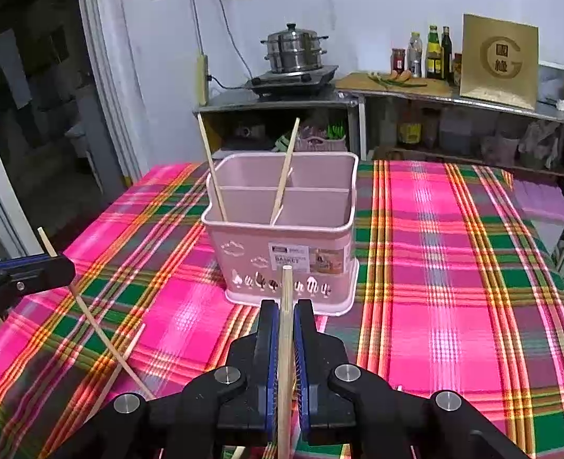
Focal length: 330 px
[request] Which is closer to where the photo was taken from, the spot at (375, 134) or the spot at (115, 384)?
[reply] The spot at (115, 384)
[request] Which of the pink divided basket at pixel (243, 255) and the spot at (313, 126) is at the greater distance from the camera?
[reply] The spot at (313, 126)
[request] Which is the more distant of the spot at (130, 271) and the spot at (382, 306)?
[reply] The spot at (130, 271)
